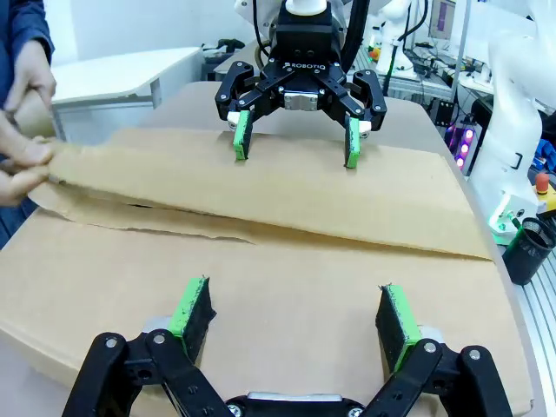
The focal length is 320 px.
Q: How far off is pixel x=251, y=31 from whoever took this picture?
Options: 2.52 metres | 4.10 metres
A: 2.52 metres
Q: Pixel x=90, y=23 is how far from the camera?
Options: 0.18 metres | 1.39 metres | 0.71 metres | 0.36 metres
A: 1.39 metres
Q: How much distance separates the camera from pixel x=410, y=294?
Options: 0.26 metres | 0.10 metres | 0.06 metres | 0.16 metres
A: 0.16 metres
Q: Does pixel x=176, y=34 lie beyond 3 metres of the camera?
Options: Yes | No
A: No
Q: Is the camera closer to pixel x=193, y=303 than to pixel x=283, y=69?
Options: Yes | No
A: Yes
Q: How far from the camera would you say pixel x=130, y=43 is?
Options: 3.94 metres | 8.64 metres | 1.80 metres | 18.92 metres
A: 1.80 metres
